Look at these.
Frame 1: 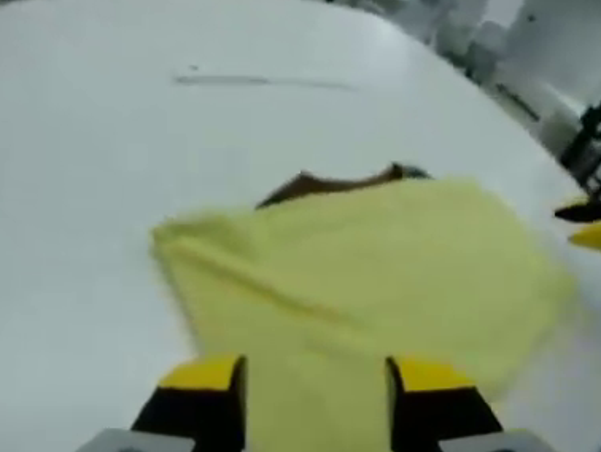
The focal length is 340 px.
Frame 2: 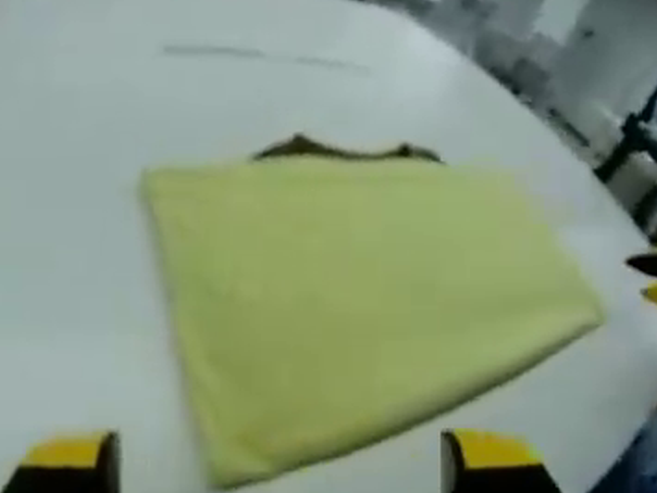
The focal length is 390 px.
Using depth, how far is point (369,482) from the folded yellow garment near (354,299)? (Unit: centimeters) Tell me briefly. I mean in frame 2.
It comes to 11.2 centimetres.

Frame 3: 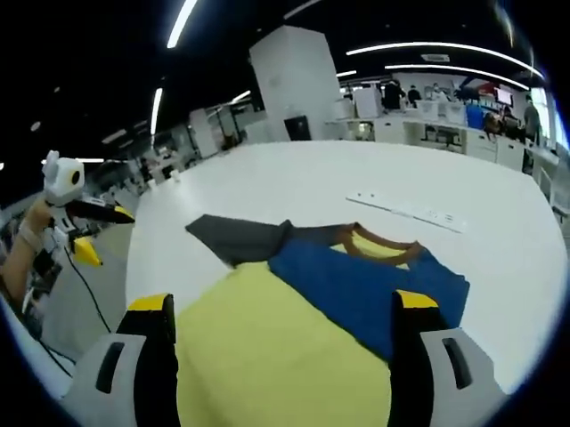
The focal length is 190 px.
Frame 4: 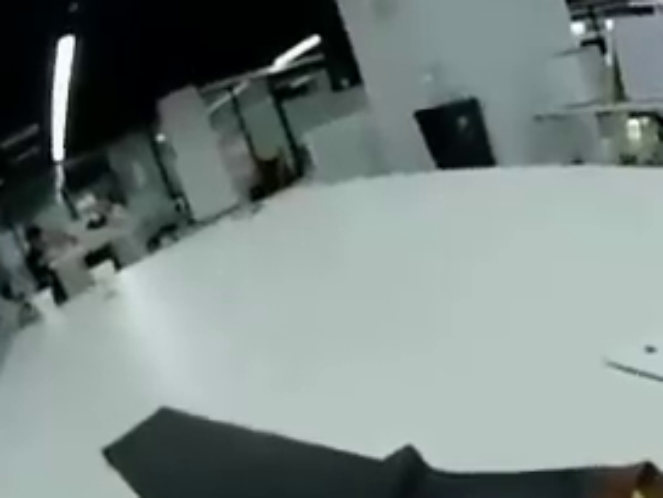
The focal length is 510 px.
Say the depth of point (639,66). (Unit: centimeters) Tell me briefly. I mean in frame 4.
It's roughly 191.7 centimetres from the lens.

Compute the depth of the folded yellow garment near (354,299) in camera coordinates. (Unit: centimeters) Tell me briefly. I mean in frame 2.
The depth is 24.3 centimetres.

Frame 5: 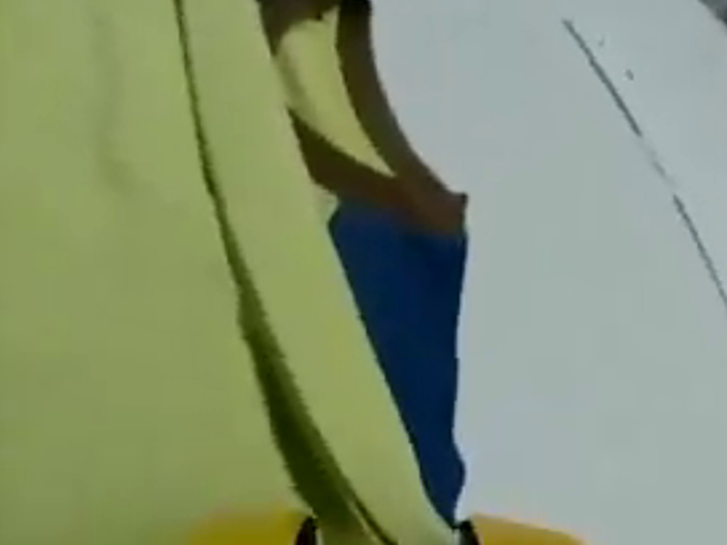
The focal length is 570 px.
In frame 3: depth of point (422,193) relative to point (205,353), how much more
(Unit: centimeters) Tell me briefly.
Estimated 18.9 centimetres.

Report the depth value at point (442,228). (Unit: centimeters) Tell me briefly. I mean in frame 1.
30.0 centimetres, roughly.

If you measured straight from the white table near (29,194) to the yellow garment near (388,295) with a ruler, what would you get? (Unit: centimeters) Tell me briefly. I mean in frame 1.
About 28.9 centimetres apart.

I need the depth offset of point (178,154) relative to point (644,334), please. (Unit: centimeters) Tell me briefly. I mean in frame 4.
By about 485.2 centimetres.

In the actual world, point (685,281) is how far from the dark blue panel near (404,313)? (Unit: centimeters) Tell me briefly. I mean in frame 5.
About 19.1 centimetres, straight-line.

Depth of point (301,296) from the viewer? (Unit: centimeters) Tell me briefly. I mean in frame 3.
Looks like 24.2 centimetres.

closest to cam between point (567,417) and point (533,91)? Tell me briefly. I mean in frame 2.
Closer: point (567,417)

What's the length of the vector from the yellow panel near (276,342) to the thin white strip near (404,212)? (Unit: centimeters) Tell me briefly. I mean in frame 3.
That's roughly 34.3 centimetres.

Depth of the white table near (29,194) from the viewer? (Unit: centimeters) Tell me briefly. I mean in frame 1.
It's roughly 20.2 centimetres from the lens.

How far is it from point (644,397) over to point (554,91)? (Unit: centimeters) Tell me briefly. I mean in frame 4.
About 242.3 centimetres apart.

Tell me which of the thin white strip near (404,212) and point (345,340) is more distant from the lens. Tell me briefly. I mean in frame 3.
I'd go with the thin white strip near (404,212).

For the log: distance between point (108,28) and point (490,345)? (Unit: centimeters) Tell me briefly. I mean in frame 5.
Straight line: 19.7 centimetres.

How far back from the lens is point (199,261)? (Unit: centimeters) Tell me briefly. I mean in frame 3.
Looks like 37.1 centimetres.

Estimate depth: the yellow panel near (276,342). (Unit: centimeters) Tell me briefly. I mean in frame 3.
About 18.9 centimetres from the camera.

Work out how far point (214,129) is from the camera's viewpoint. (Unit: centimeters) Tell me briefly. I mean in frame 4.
Roughly 527.4 centimetres.

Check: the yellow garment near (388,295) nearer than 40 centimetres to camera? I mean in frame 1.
Yes.

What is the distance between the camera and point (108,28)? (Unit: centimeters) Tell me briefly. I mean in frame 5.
I'd say 20.1 centimetres.

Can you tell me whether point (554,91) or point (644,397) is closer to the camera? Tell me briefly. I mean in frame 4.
Point (644,397), by the look of it.

